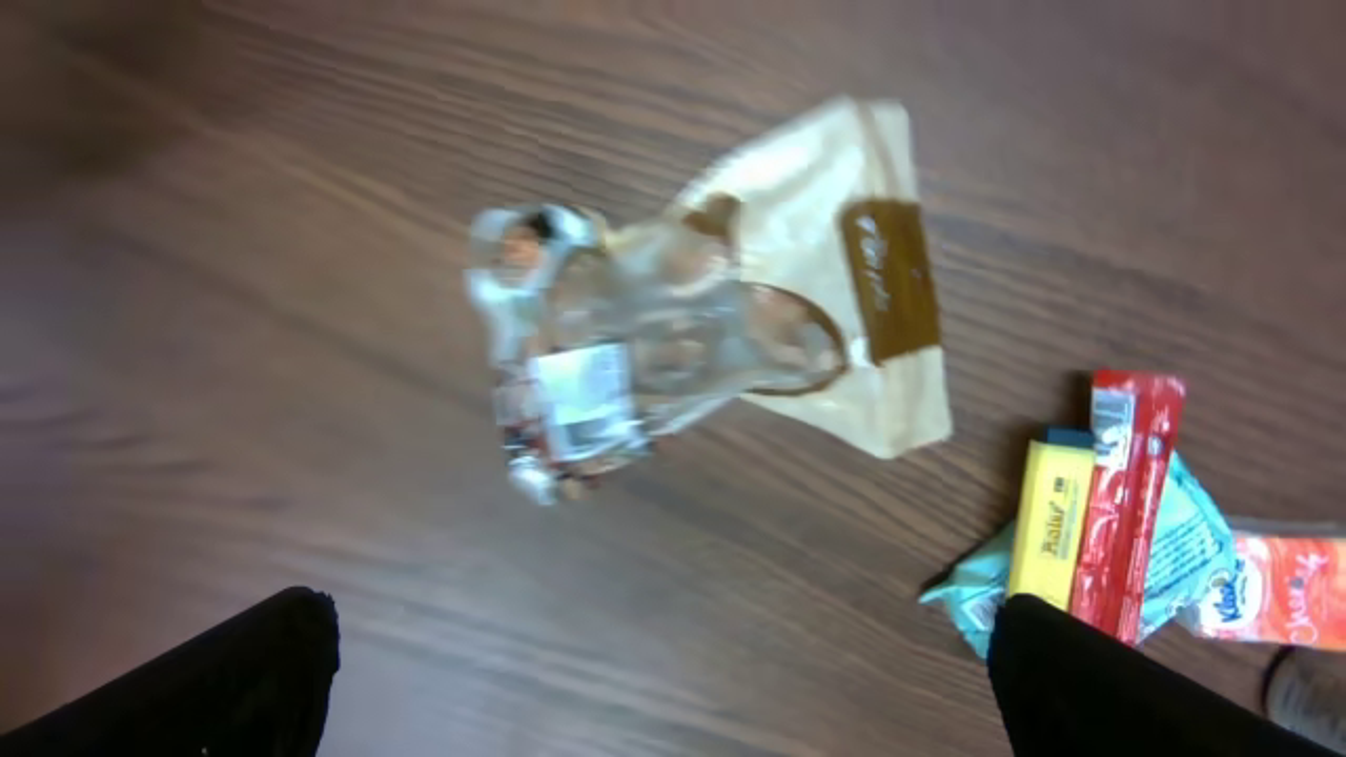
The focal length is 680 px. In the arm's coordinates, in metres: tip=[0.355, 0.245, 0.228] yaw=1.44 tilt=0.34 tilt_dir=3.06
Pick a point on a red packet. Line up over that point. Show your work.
Red packet: at (1138, 398)
Where the gripper would land: (676, 415)
Offset right in the image ~ 0.196 m
Offset up in the image ~ 0.011 m
Image right, in the arm's axes = (cos(yaw), sin(yaw)) = (cos(1.44), sin(1.44)) = (0.130, 0.991)
Image up, in the arm's axes = (-sin(yaw), cos(yaw)) = (-0.991, 0.130)
Move = offset right * image right + offset up * image up = 0.196 * (0.130, 0.991) + 0.011 * (-0.991, 0.130) = (0.015, 0.196) m
Target = tip + move = (0.355, 0.245) + (0.015, 0.196) = (0.370, 0.441) m
Distance to move = sqrt(0.015**2 + 0.196**2) = 0.197 m
Lined up to begin with (within 0.02 m)? 0.197 >= 0.02, so no
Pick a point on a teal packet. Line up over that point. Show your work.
Teal packet: at (1193, 537)
Where the gripper would land: (676, 415)
Offset right in the image ~ 0.220 m
Offset up in the image ~ -0.048 m
Image right, in the arm's axes = (cos(yaw), sin(yaw)) = (cos(1.44), sin(1.44)) = (0.130, 0.991)
Image up, in the arm's axes = (-sin(yaw), cos(yaw)) = (-0.991, 0.130)
Move = offset right * image right + offset up * image up = 0.220 * (0.130, 0.991) + (-0.048) * (-0.991, 0.130) = (0.076, 0.212) m
Target = tip + move = (0.355, 0.245) + (0.076, 0.212) = (0.431, 0.457) m
Distance to move = sqrt(0.076**2 + 0.212**2) = 0.225 m
Lined up to begin with (within 0.02 m)? 0.225 >= 0.02, so no
